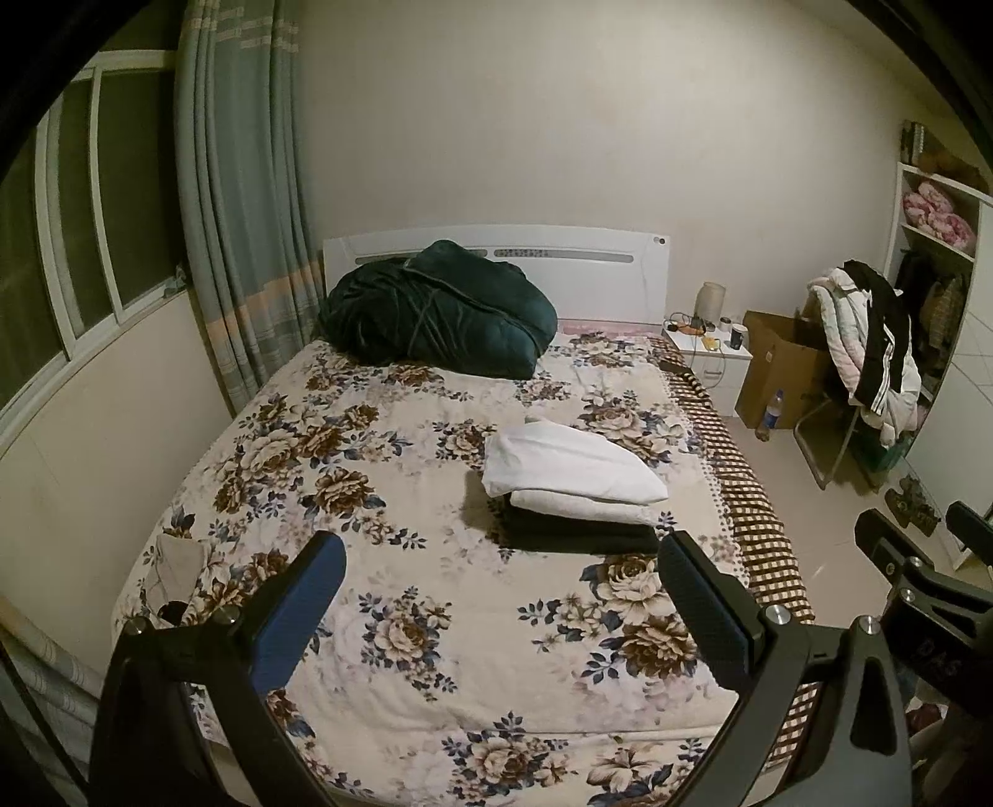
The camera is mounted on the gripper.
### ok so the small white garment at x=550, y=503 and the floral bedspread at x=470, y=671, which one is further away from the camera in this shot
The small white garment

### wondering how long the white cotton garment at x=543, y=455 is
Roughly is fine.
35 cm

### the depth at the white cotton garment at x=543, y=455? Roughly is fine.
77 cm

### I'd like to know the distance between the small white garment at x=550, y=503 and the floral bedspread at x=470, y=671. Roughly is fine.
35 cm

